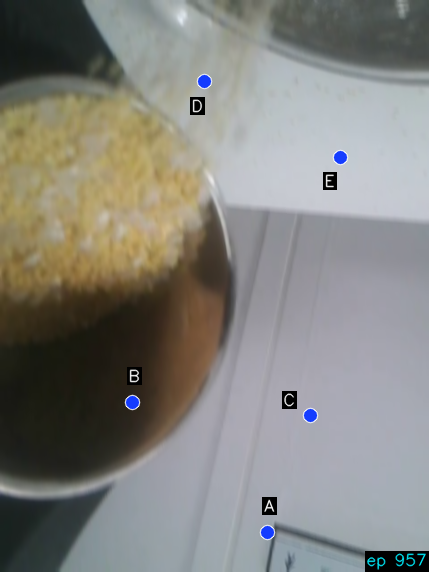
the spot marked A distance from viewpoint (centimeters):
73.1
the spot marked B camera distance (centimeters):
9.4
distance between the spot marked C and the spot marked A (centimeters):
20.0
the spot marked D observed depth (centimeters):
26.2
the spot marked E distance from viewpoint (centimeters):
31.4
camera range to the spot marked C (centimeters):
77.0
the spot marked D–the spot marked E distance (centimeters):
11.1
